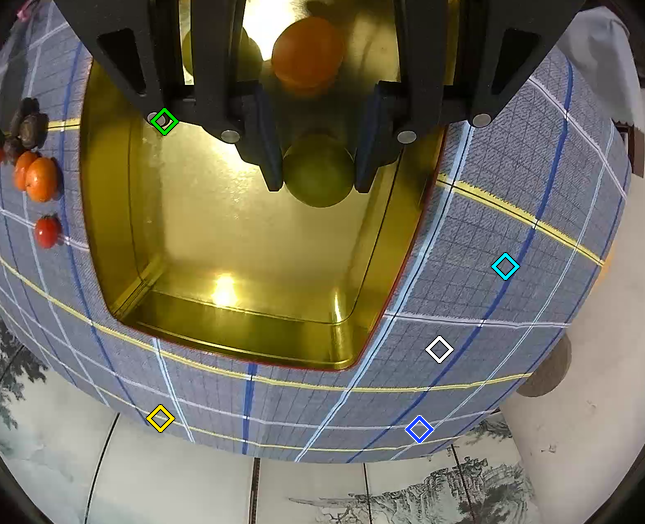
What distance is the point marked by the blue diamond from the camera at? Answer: About 33 cm.
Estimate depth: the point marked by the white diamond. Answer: About 22 cm.
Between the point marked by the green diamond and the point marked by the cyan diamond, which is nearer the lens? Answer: The point marked by the green diamond.
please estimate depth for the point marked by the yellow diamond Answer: About 31 cm.
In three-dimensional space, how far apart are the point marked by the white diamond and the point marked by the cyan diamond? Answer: About 10 cm.
